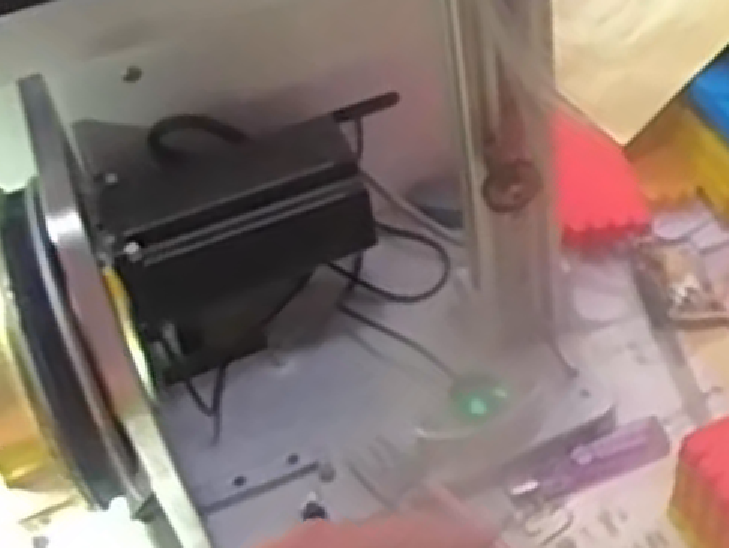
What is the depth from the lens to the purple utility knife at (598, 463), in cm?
53.0
